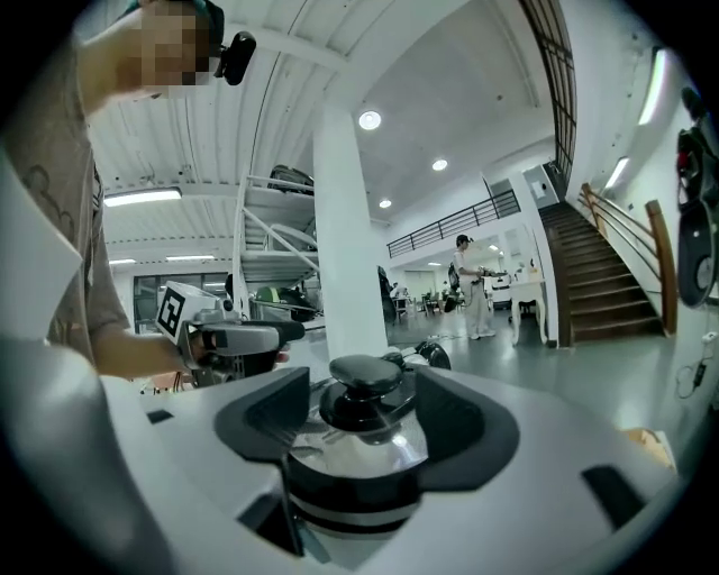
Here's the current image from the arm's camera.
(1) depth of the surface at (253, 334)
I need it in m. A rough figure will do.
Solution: ~0.15 m
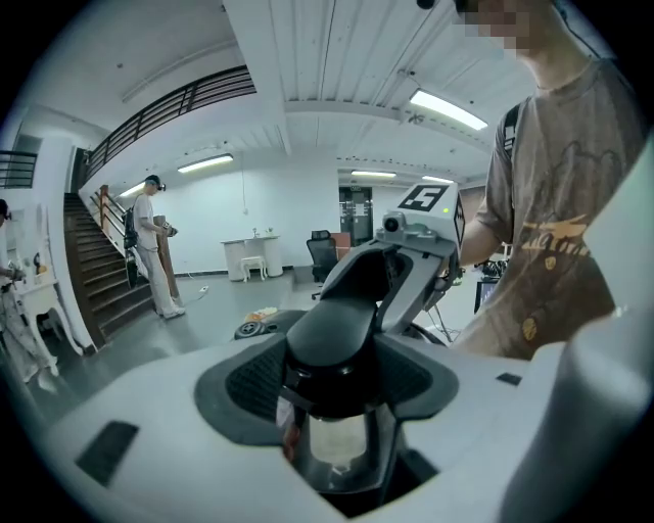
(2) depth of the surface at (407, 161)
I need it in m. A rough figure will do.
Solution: ~3.53 m
